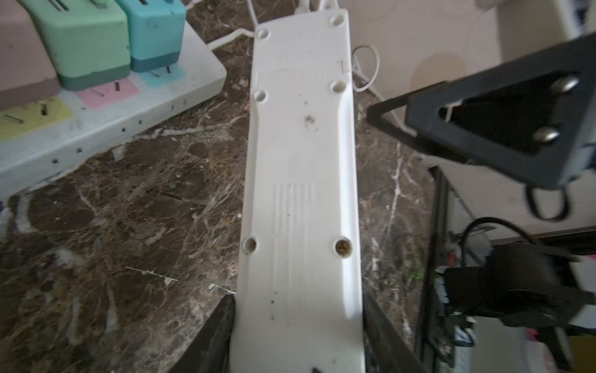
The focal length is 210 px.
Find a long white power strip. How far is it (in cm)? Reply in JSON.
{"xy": [296, 330], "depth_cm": 7.4}
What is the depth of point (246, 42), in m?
0.286
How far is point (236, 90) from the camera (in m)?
0.249
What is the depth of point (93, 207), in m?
0.144
